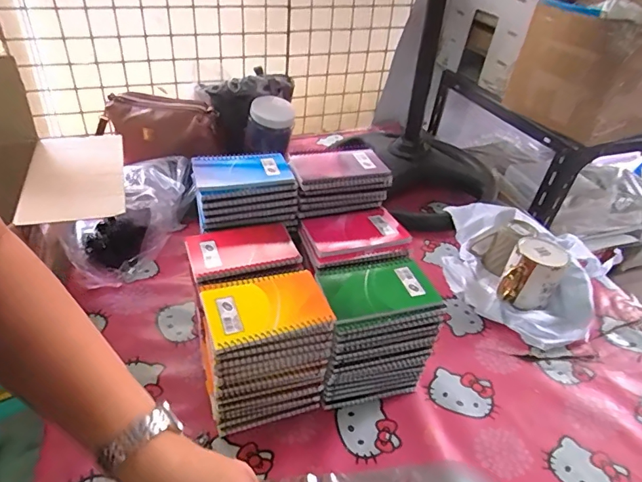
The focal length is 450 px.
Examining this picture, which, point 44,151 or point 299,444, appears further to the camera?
point 44,151

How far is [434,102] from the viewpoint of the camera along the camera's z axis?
125.0 centimetres

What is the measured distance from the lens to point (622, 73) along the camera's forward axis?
2.664ft

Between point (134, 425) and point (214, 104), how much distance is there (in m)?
0.777

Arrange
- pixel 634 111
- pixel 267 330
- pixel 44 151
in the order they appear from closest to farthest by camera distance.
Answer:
pixel 267 330 → pixel 44 151 → pixel 634 111

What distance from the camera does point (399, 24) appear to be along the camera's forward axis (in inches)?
44.82

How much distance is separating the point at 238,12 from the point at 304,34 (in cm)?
16.9

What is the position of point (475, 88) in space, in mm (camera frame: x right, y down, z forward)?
(379, -375, 1151)

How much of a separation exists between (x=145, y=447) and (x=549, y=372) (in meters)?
0.574

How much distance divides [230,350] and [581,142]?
31.03 inches

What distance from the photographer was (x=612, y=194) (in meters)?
1.146

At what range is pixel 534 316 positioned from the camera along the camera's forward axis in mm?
732

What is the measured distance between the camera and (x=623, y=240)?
3.731ft

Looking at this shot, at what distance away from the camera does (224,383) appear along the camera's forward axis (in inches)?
19.43

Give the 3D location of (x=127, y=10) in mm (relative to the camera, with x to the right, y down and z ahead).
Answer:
(-403, -478, 922)

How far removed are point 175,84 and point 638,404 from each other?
3.416ft

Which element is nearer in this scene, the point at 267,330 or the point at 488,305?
the point at 267,330

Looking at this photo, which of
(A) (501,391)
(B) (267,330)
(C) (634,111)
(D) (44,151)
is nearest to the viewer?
(B) (267,330)

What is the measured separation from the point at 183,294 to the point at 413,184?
570 millimetres

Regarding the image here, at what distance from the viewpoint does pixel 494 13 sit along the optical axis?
1029 millimetres

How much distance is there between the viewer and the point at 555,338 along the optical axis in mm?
709

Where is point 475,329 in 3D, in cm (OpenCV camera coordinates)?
(24.1, 13.9, 73.0)

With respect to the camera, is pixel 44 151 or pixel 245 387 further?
pixel 44 151
